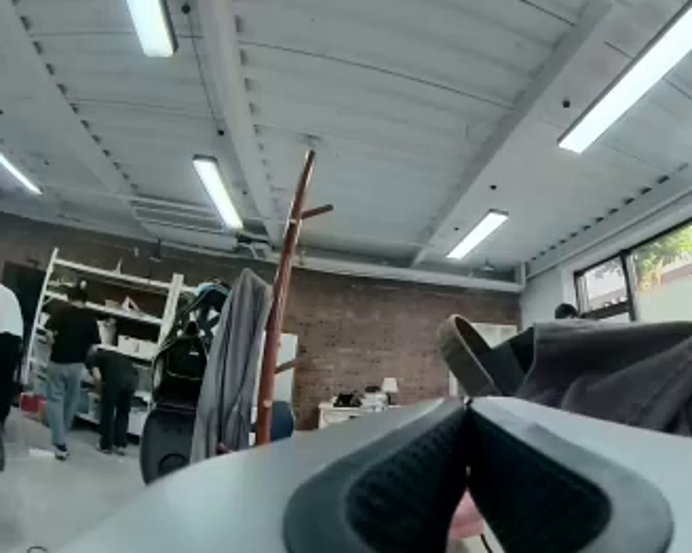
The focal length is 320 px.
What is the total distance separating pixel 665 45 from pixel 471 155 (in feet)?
5.304

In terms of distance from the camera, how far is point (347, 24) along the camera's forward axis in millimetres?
1505

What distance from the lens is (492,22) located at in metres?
1.236

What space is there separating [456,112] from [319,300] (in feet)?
10.112

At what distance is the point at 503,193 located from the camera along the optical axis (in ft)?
8.685

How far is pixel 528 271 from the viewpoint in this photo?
13.511ft

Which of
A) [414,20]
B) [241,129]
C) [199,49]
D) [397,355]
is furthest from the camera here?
[397,355]

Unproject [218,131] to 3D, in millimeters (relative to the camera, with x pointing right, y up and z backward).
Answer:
(-1125, 1160, -2635)

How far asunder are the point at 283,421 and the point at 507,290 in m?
3.486

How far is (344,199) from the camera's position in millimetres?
3347

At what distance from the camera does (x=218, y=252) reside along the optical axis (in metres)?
4.587

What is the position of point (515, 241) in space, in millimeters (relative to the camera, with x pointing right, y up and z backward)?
(2056, 419, -3514)

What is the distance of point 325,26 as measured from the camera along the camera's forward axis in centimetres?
154.6

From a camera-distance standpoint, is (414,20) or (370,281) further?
(370,281)

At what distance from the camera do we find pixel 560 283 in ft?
11.555

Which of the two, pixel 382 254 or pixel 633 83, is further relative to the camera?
pixel 382 254

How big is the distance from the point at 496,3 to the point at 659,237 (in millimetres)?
2982

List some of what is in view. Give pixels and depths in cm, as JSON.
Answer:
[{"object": "grey garment", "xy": [231, 353], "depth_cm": 73.7}]
